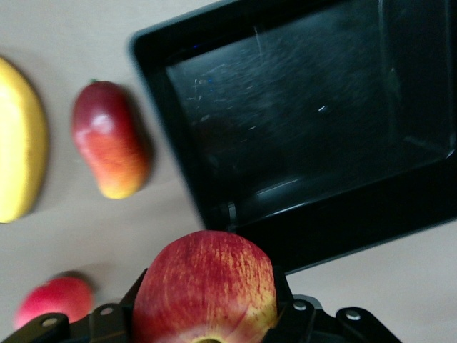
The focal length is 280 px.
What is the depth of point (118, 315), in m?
0.107
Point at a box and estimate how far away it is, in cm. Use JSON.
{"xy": [300, 121], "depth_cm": 32.0}
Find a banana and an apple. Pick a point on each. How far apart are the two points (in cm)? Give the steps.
Banana: at (21, 143), depth ≈ 27.5 cm
Apple: at (206, 286), depth ≈ 10.8 cm
Offset in the image plane ≈ 21.4 cm
Depth offset = 27.5 - 10.8 = 16.7 cm
Distance = sqrt(offset in the image plane^2 + depth offset^2) = sqrt(21.4^2 + 16.7^2) = 27.1 cm
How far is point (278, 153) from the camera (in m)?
0.332
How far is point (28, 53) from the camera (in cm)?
27.9
